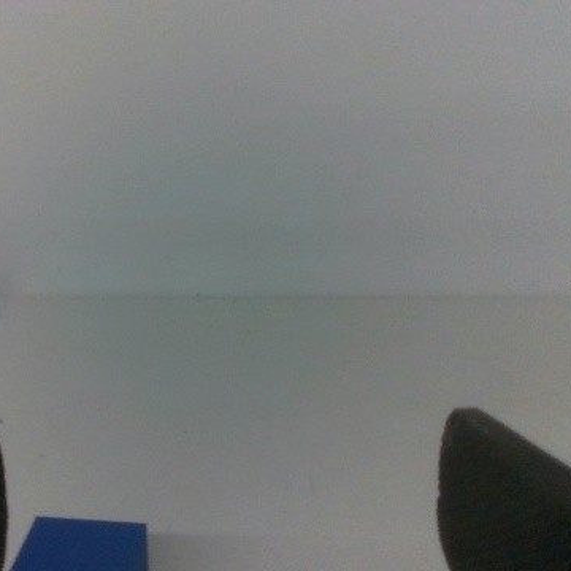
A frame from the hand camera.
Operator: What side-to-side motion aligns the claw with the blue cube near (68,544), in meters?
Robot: left by 0.059
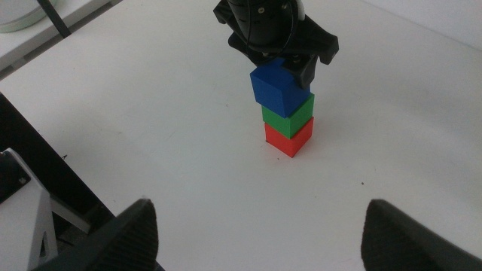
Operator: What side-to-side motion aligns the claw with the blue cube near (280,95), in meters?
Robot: right by 0.038
